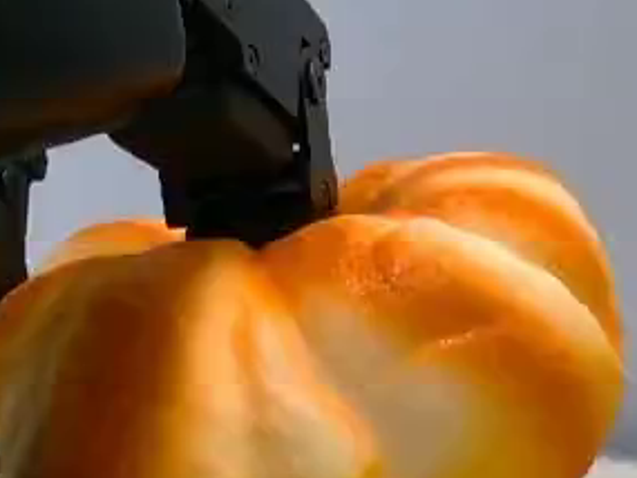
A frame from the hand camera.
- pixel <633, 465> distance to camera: 16.8 inches
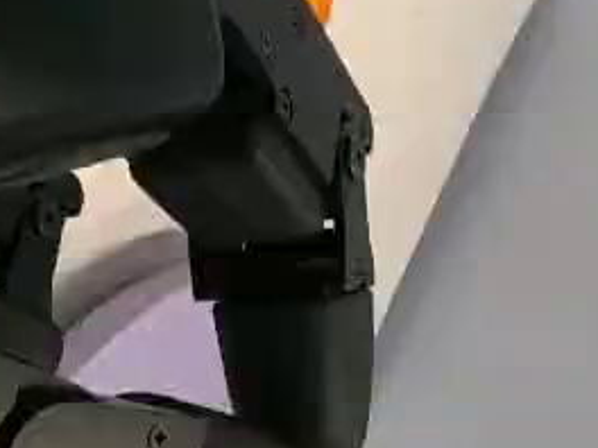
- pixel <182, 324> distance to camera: 12.7 inches
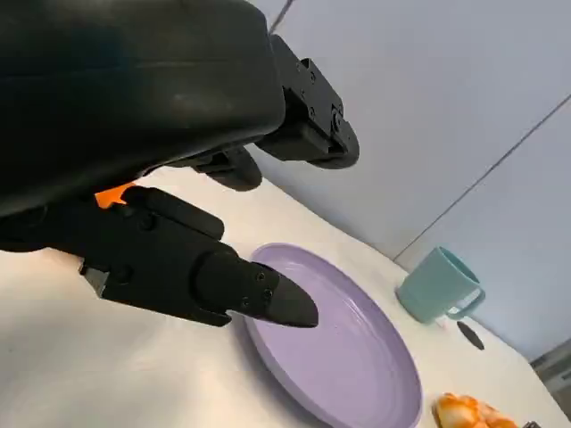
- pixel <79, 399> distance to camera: 6.4 inches
